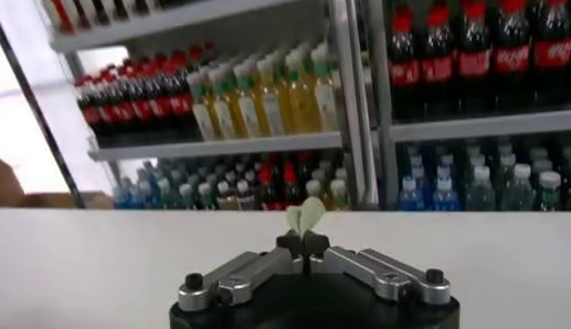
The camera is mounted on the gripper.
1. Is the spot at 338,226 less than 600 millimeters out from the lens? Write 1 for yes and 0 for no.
1
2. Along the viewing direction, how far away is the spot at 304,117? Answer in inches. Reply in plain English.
The camera sees the spot at 304,117 at a depth of 36.6 inches.
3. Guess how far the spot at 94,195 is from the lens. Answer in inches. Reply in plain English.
The camera is separated from the spot at 94,195 by 88.2 inches.
